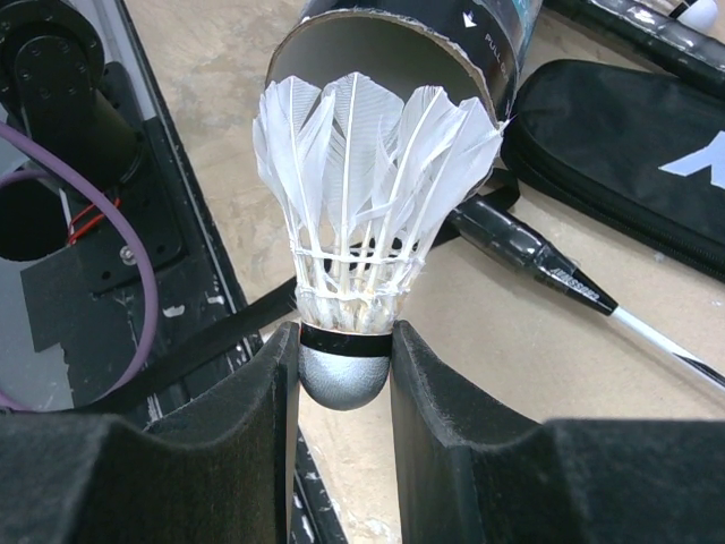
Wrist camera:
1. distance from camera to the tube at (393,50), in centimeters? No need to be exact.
It's 12 centimeters away.
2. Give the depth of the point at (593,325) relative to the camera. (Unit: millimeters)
277 millimeters or so.
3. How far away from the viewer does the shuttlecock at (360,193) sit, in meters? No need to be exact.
Its depth is about 0.12 meters.
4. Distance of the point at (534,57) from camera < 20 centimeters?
No.
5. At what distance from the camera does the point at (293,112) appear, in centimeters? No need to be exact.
Its depth is about 11 centimeters.
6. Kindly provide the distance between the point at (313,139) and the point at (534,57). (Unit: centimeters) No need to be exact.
~30 centimeters
